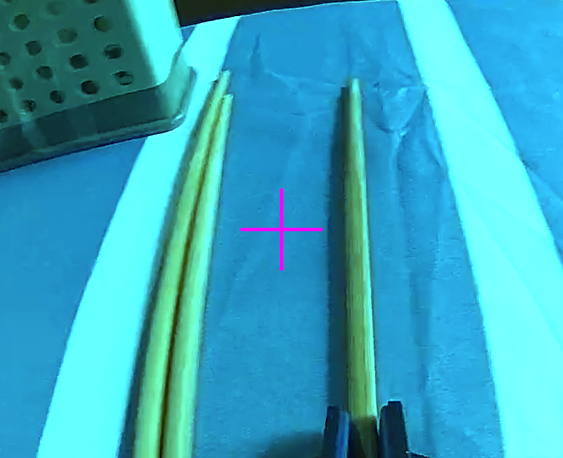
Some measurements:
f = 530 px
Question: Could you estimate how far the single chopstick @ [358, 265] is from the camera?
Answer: 16cm

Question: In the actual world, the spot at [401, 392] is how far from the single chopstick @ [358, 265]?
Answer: 4cm

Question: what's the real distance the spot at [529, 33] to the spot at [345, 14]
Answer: 11cm

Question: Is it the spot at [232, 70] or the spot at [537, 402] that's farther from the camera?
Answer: the spot at [232, 70]

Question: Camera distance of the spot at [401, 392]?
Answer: 13cm

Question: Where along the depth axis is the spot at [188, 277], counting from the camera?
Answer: 17cm

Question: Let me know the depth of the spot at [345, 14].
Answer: 31cm

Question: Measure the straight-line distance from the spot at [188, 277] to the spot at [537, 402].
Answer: 11cm

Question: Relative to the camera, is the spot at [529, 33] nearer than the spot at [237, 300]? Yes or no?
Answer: no

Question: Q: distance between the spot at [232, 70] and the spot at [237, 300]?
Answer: 16cm

